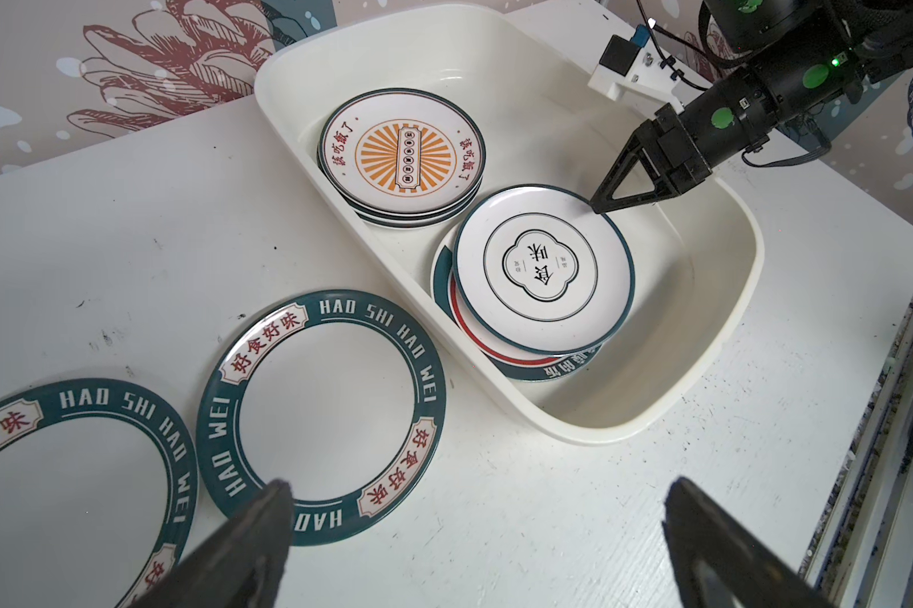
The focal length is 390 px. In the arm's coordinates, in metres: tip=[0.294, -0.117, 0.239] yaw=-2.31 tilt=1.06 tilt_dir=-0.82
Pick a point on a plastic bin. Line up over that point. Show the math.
Plastic bin: at (584, 434)
Going straight down, the gripper lands at: (431, 534)
Offset right in the picture ≈ 0.090 m
Offset up in the picture ≈ 0.047 m
Picture right, in the arm's axes = (cos(yaw), sin(yaw)) = (cos(-2.31), sin(-2.31)) = (-0.674, -0.739)
Picture up, in the arm's axes = (-sin(yaw), cos(yaw)) = (0.739, -0.674)
Move = offset right × picture right + offset up × picture up = 0.090 × (-0.674, -0.739) + 0.047 × (0.739, -0.674) = (-0.026, -0.098) m
New position = tip + move = (0.294, -0.117) + (-0.026, -0.098) = (0.268, -0.215) m
Length of the move = √((-0.026)² + (-0.098)²) = 0.101 m
Lined up to begin with (within 0.02 m)? 0.101 ≥ 0.02, so no
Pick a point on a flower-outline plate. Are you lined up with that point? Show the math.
Flower-outline plate: at (543, 267)
Going straight down, the gripper lands at: (431, 534)
Offset right in the picture ≈ 0.101 m
Offset up in the picture ≈ 0.215 m
Picture right, in the arm's axes = (cos(yaw), sin(yaw)) = (cos(-2.31), sin(-2.31)) = (-0.674, -0.739)
Picture up, in the arm's axes = (-sin(yaw), cos(yaw)) = (0.739, -0.674)
Move = offset right × picture right + offset up × picture up = 0.101 × (-0.674, -0.739) + 0.215 × (0.739, -0.674) = (0.091, -0.220) m
New position = tip + move = (0.294, -0.117) + (0.091, -0.220) = (0.385, -0.337) m
Length of the move = √(0.091² + (-0.220)²) = 0.238 m
Lined up (within 0.02 m)? 0.238 ≥ 0.02, so no
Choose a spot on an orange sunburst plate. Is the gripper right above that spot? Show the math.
Orange sunburst plate: at (400, 154)
Going straight down, the gripper lands at: (431, 534)
Offset right in the picture ≈ -0.055 m
Offset up in the picture ≈ 0.339 m
Picture right, in the arm's axes = (cos(yaw), sin(yaw)) = (cos(-2.31), sin(-2.31)) = (-0.674, -0.739)
Picture up, in the arm's axes = (-sin(yaw), cos(yaw)) = (0.739, -0.674)
Move = offset right × picture right + offset up × picture up = -0.055 × (-0.674, -0.739) + 0.339 × (0.739, -0.674) = (0.288, -0.188) m
New position = tip + move = (0.294, -0.117) + (0.288, -0.188) = (0.582, -0.305) m
Length of the move = √(0.288² + (-0.188)²) = 0.344 m
Lined up (within 0.02 m)? 0.344 ≥ 0.02, so no
